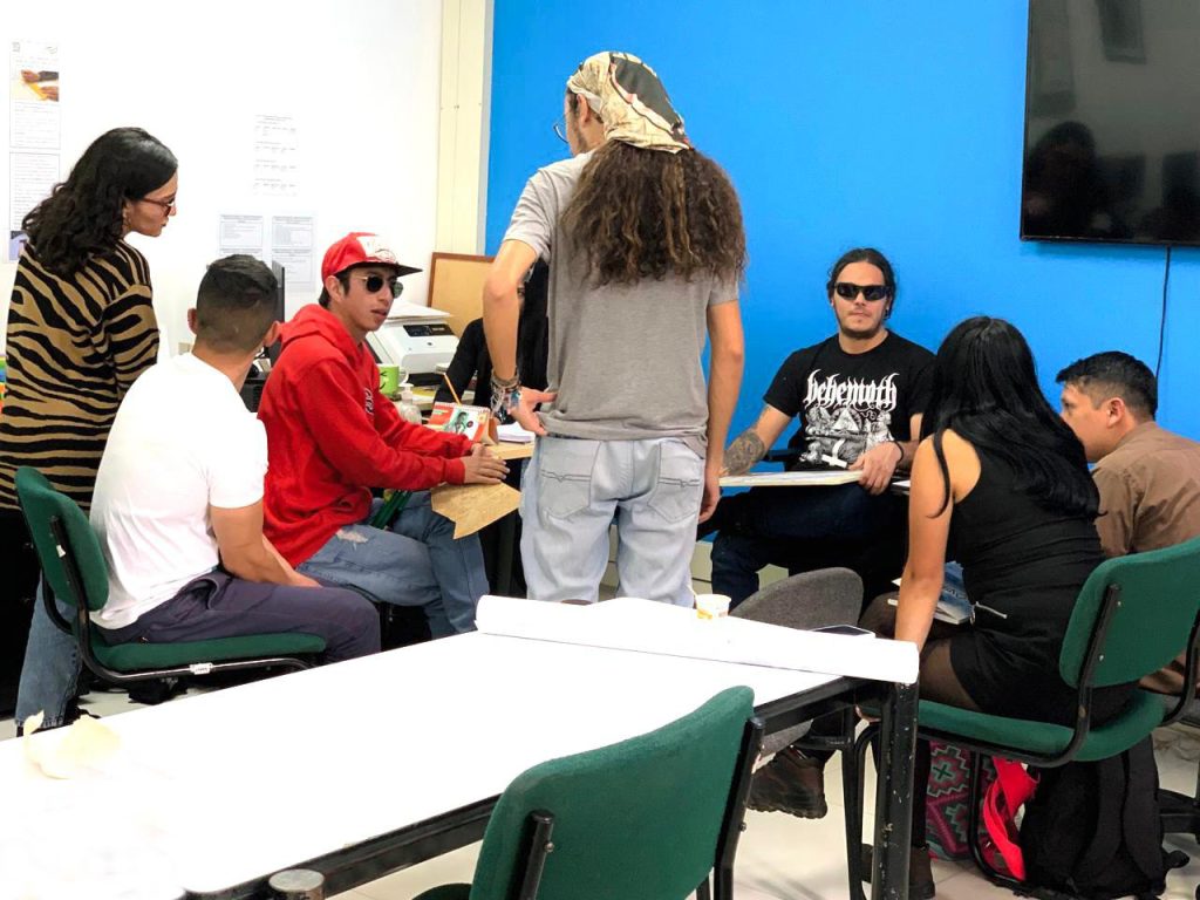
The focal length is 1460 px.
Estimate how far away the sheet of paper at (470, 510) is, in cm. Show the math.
Edge pixels: (431, 508), (520, 501)
True size: about 22.3 cm
Apparent size = sqrt((520 - 431)^2 + (508 - 501)^2) = 89 px
Depth = focal length * true size / apparent size = 1460 * 22.3 / 89 = 365.8 cm
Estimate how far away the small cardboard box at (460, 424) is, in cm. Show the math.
Edge pixels: (428, 419), (492, 429)
True size: about 17.7 cm
Apparent size = sqrt((492 - 428)^2 + (429 - 419)^2) = 65 px
Depth = focal length * true size / apparent size = 1460 * 17.7 / 65 = 397.6 cm
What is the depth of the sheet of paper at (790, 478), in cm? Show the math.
Edge pixels: (719, 480), (859, 478)
True size: about 36.9 cm
Apparent size = sqrt((859 - 719)^2 + (480 - 478)^2) = 140 px
Depth = focal length * true size / apparent size = 1460 * 36.9 / 140 = 384.8 cm
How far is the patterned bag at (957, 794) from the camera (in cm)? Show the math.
Edge pixels: (959, 748), (957, 861)
True size: about 24.9 cm
Apparent size = sqrt((959 - 957)^2 + (861 - 748)^2) = 113 px
Depth = focal length * true size / apparent size = 1460 * 24.9 / 113 = 321.7 cm
